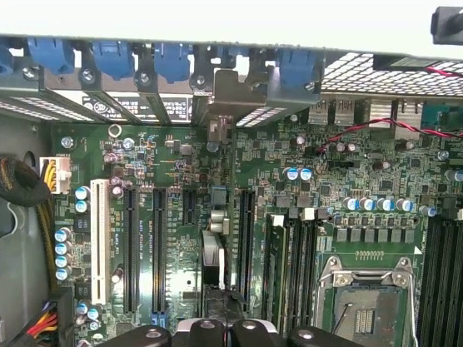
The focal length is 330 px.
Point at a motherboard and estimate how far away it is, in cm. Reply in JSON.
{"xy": [310, 223], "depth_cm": 23.6}
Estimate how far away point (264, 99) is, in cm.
12.1
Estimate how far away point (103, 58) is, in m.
0.104
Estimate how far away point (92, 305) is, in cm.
23.4
